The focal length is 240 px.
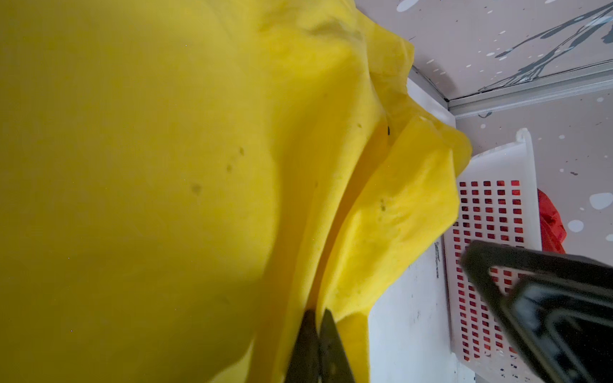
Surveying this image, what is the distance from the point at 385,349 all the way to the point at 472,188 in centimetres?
22.9

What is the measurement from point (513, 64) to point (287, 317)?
0.549m

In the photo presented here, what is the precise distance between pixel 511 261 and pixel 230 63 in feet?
0.498

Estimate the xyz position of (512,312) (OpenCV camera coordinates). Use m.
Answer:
(0.081, 0.044, 0.093)

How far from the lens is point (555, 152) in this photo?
485 mm

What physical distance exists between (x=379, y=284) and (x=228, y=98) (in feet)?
0.330

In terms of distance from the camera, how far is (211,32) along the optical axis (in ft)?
0.253

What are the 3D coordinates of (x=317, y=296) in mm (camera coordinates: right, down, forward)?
(4, 39, 97)

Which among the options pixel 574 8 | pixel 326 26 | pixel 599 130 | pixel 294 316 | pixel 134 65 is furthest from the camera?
pixel 599 130

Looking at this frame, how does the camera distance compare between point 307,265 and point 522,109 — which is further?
point 522,109

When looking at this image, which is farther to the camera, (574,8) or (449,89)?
(449,89)

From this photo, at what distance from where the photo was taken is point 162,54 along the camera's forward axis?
0.222 ft

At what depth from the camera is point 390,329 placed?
197mm

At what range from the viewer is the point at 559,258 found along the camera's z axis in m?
0.116

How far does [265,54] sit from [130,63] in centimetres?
4.8

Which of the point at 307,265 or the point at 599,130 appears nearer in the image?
the point at 307,265

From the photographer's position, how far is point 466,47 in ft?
1.072

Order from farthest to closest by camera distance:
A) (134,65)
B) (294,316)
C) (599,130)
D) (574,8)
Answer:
1. (599,130)
2. (574,8)
3. (294,316)
4. (134,65)

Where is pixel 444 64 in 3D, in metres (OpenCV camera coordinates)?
(0.222, -0.191, 0.372)

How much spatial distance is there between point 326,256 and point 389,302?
5.06 inches

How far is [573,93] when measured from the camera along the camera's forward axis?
457 mm

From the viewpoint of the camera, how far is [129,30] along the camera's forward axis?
0.207 ft

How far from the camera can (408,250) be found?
12.0 centimetres
